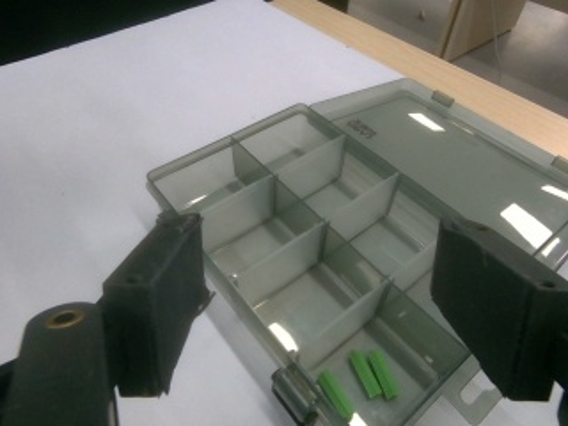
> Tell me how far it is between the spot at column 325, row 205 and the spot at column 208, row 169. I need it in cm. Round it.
9 centimeters
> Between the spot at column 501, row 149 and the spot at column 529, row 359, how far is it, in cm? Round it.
28 centimeters
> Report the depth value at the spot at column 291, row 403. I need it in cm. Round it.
17 centimeters
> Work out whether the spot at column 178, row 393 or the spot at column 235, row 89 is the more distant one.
the spot at column 235, row 89
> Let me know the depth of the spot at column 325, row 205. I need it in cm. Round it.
27 centimeters
